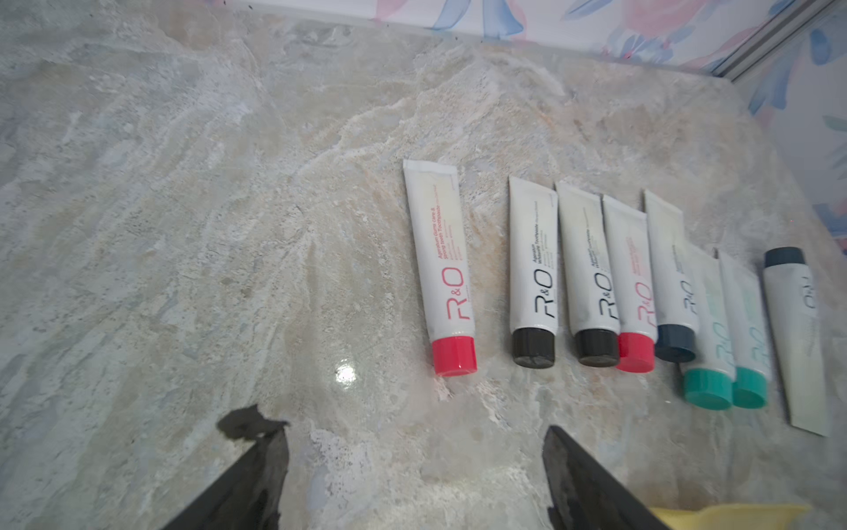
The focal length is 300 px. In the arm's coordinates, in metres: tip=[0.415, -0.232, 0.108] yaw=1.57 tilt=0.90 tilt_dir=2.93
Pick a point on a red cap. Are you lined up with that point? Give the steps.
Red cap: pixel (454, 352)
Where the gripper would land, going straight down: (379, 419)
Gap right in the picture ≈ 0.039 m
Gap up in the picture ≈ 0.035 m
Picture right, in the arm's axes = (cos(yaw), sin(yaw)) = (cos(1.57), sin(1.57)) = (0.001, 1.000)
Picture up, in the arm's axes = (-sin(yaw), cos(yaw)) = (-1.000, 0.001)
Move = gap right × picture right + gap up × picture up = 0.039 × (0.001, 1.000) + 0.035 × (-1.000, 0.001) = (-0.035, 0.039) m
Target = tip + move = (0.415, -0.232) + (-0.035, 0.039) = (0.380, -0.193) m
Length of the move = √((-0.035)² + 0.039²) = 0.052 m
Lined up (within 0.02 m)? 0.052 ≥ 0.02, so no
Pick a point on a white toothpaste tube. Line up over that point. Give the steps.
White toothpaste tube: pixel (534, 201)
Where the gripper would land, going straight down: (379, 419)
Gap right in the picture ≈ 0.125 m
Gap up in the picture ≈ 0.160 m
Picture right, in the arm's axes = (cos(yaw), sin(yaw)) = (cos(1.57), sin(1.57)) = (0.001, 1.000)
Picture up, in the arm's axes = (-sin(yaw), cos(yaw)) = (-1.000, 0.001)
Move = gap right × picture right + gap up × picture up = 0.125 × (0.001, 1.000) + 0.160 × (-1.000, 0.001) = (-0.160, 0.125) m
Target = tip + move = (0.415, -0.232) + (-0.160, 0.125) = (0.255, -0.107) m
Length of the move = √((-0.160)² + 0.125²) = 0.203 m
Lined up before moving (within 0.02 m)? 0.203 ≥ 0.02, so no
